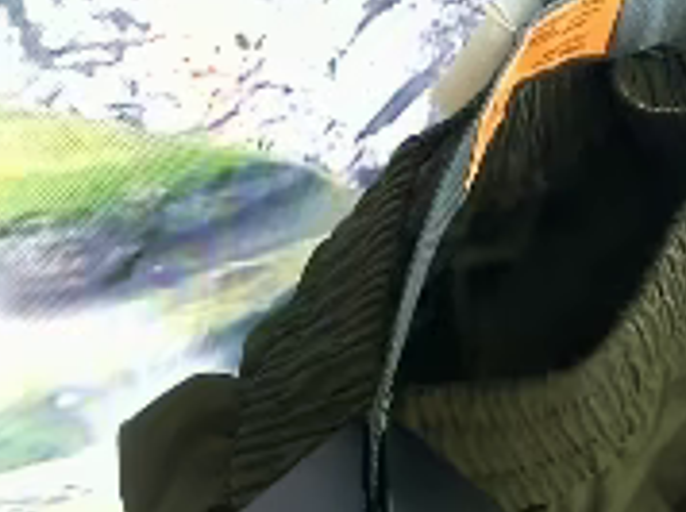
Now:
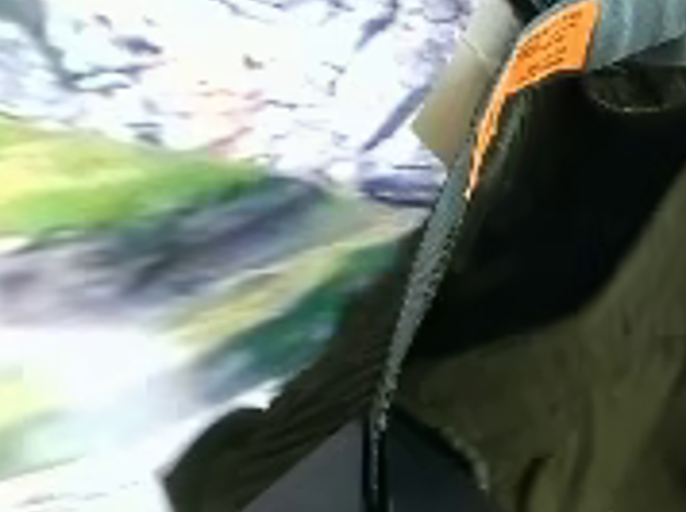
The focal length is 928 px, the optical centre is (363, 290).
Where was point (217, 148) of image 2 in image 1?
[204, 132]
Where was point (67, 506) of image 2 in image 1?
[30, 508]
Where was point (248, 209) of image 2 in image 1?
[235, 199]
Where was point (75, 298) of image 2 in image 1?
[43, 290]
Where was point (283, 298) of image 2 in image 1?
[273, 290]
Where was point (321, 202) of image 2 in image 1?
[316, 191]
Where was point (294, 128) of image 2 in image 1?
[289, 113]
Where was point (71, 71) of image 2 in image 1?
[48, 46]
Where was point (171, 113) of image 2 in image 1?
[156, 94]
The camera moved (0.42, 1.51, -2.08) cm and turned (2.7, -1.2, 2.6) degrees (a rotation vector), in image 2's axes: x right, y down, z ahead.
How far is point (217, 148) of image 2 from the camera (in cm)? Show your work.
Same point in image 1: (204, 132)
Lens distortion: small
With the camera's turn undone = (204, 132) rotated by (-2.7, 1.2, -2.6) degrees = (219, 184)
Disparity in y = 184 − 148 = 36 px
Pixels from centre = 184 − 290 = -106 px
Depth = (focal length × move down − pixels from centre × move ahead) ÷ disparity = (928 × 1.51 − (-106) × (-2.08)) ÷ 36 = (1401.28 − 220.48) ÷ 36 = 1180.8 ÷ 36 = 32.8 cm
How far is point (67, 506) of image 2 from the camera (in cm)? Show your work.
Same point in image 1: (30, 508)
Lens distortion: small
With the camera's turn undone = (30, 508) rotated by (-2.7, 1.2, -2.6) degrees = (59, 568)
Disparity in y = 568 − 506 = 62 px
Pixels from centre = 568 − 290 = 278 px
Depth = (focal length × move down − pixels from centre × move ahead) ÷ disparity = (928 × 1.51 − 278 × (-2.08)) ÷ 62 = (1401.28 − (-578.24)) ÷ 62 = 1979.52 ÷ 62 = 31.9 cm
